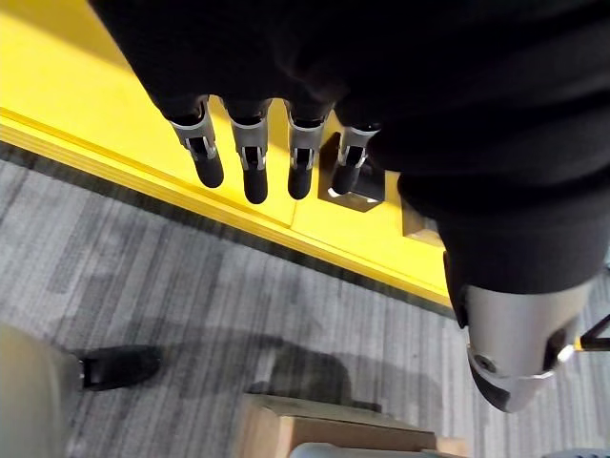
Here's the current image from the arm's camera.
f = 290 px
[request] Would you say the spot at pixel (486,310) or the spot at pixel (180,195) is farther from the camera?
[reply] It would be the spot at pixel (180,195).
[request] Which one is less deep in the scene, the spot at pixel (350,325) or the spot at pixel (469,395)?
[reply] The spot at pixel (350,325) is the nearer one.
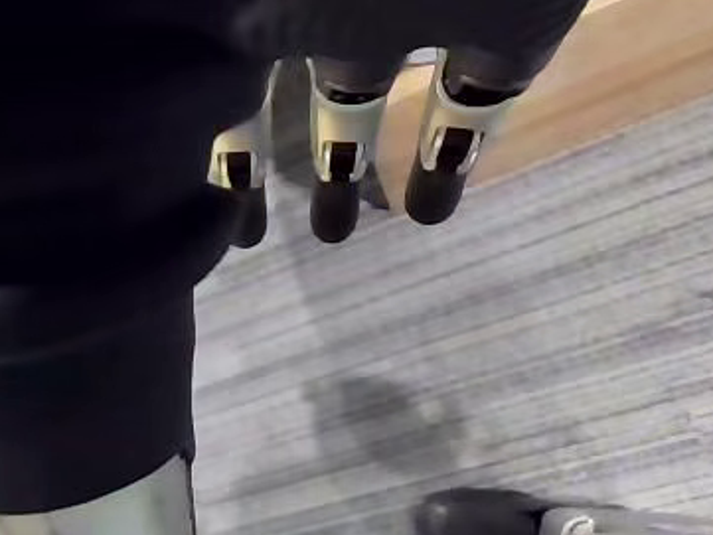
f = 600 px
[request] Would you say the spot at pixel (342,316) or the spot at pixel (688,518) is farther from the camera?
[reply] It would be the spot at pixel (342,316).
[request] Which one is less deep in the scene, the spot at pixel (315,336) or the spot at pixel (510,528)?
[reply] The spot at pixel (510,528) is the nearer one.
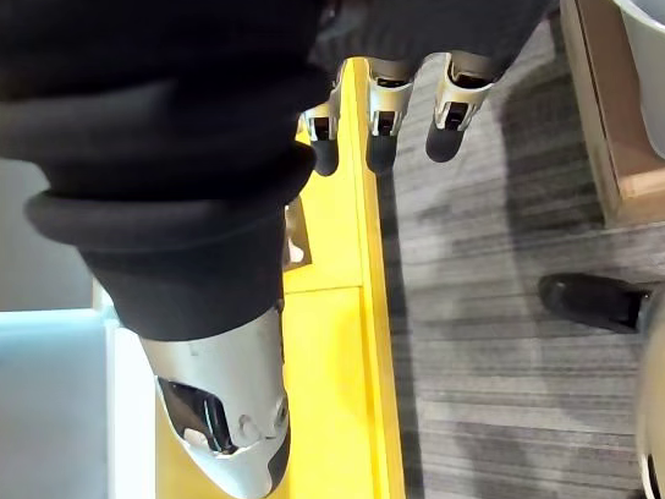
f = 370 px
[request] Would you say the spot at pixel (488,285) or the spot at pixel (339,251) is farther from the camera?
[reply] It would be the spot at pixel (488,285).
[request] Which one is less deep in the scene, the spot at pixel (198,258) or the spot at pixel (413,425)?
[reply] The spot at pixel (198,258) is the nearer one.
